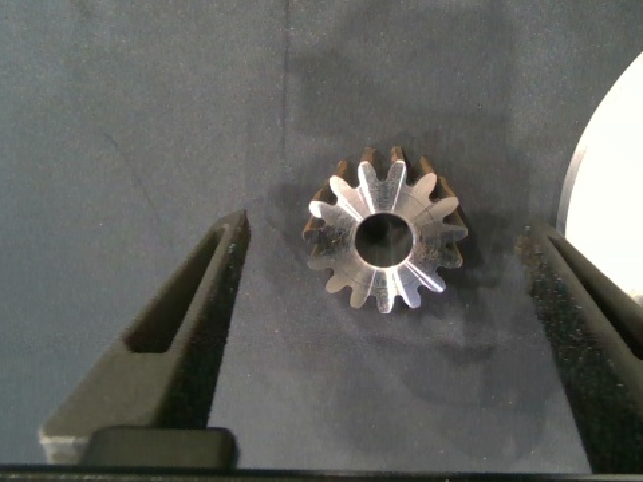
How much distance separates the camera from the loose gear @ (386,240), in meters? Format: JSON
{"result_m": 0.121}
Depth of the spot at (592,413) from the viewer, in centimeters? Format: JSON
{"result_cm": 8.1}
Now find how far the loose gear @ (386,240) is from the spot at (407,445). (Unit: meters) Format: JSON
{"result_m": 0.091}
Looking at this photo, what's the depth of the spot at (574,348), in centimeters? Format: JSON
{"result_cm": 8.8}
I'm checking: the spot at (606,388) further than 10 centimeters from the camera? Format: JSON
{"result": false}
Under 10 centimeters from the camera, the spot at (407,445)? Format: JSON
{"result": false}
